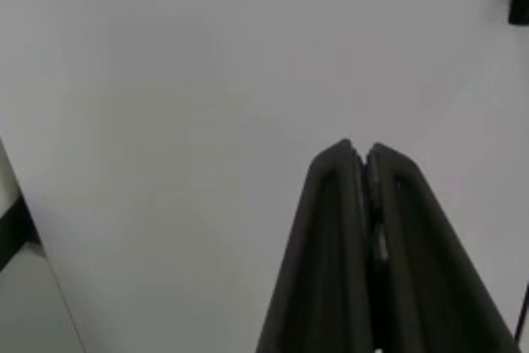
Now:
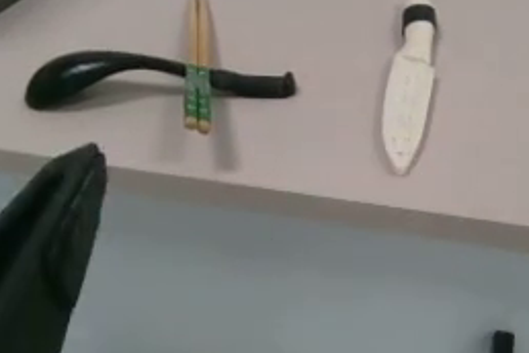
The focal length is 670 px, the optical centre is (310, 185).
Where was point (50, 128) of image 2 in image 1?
out of view
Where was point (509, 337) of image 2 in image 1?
out of view
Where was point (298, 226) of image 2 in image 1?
out of view
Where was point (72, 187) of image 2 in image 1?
on the gripper
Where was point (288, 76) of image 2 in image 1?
out of view
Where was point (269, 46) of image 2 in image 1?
out of view
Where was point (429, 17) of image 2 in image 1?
out of view
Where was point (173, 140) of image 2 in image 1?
out of view
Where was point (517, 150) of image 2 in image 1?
out of view
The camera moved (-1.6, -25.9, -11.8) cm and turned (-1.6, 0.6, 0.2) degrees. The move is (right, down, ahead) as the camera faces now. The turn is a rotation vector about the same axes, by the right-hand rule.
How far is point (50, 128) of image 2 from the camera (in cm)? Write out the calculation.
In image 1: out of view, so can't triangulate
Depth ≈ 39.7 cm
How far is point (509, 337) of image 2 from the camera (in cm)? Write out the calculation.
In image 1: out of view, so can't triangulate
Depth ≈ 38.3 cm
